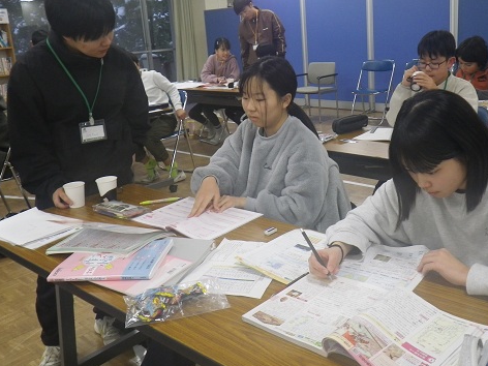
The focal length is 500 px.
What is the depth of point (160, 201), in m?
1.79
